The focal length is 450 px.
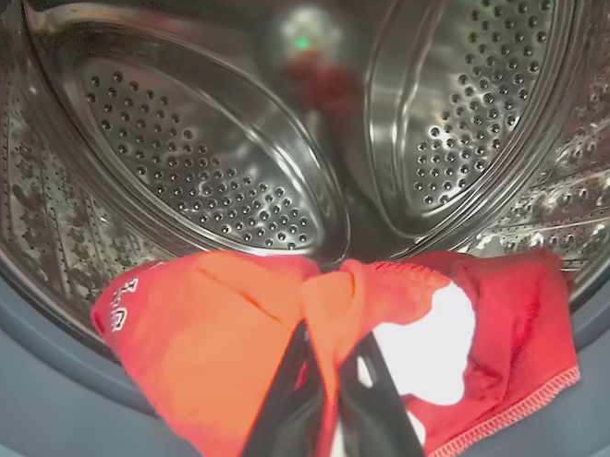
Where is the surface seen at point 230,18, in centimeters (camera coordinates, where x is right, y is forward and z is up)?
(-6.3, 39.9, 18.0)

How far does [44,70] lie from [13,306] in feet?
0.91

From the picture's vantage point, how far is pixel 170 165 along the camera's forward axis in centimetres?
46.6

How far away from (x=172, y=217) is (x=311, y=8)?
0.24m

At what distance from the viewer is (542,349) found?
7.21 inches

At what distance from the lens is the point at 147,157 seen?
0.46 m

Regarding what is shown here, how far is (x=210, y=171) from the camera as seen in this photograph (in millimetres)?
467

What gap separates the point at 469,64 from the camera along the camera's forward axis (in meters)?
0.40

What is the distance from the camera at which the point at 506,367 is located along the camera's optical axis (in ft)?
0.60

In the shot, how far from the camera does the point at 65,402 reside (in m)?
0.18

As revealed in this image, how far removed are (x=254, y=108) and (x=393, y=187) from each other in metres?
0.16

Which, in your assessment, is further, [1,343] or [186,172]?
[186,172]

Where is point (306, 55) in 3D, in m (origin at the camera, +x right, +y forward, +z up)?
(0.002, 0.410, 0.154)

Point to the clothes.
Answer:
[202,330]

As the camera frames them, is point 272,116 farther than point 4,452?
Yes

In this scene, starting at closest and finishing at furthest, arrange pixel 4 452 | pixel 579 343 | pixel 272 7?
pixel 4 452 < pixel 579 343 < pixel 272 7

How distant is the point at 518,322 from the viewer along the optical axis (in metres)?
0.19

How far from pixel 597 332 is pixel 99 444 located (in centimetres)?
21.5
